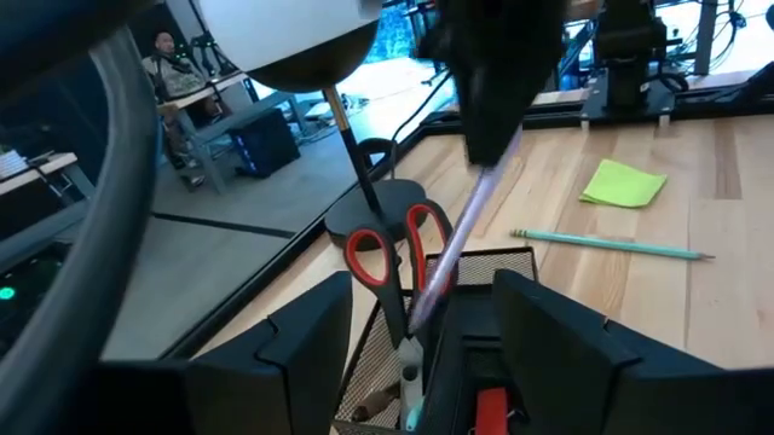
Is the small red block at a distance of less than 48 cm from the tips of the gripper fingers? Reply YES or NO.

YES

